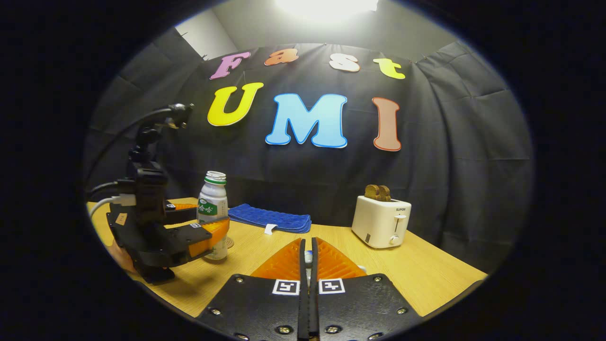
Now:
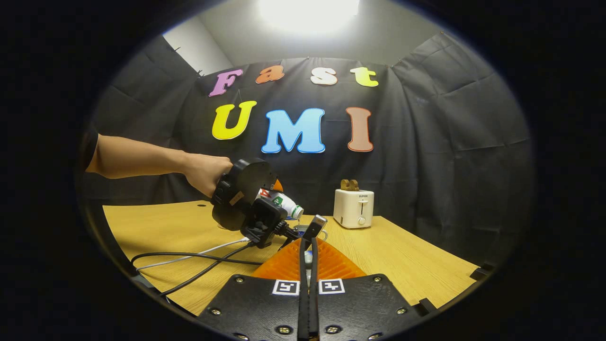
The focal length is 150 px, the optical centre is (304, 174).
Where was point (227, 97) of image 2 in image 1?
[230, 80]
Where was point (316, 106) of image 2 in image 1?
[336, 92]
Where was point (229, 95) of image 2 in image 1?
[232, 77]
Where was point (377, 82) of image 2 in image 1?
[403, 75]
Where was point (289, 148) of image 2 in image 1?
[300, 140]
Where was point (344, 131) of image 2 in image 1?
[370, 125]
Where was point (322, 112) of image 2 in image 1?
[344, 99]
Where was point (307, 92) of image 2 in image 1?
[325, 76]
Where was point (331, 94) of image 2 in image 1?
[353, 82]
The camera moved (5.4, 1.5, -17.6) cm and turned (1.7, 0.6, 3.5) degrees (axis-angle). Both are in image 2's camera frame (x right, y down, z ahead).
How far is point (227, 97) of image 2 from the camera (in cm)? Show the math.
Match in image 1: (230, 80)
Lens distortion: too large to triangulate
Estimated depth: about 88.0 cm
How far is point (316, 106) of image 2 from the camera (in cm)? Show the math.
Match in image 1: (336, 92)
Lens distortion: too large to triangulate
Estimated depth: about 83.3 cm
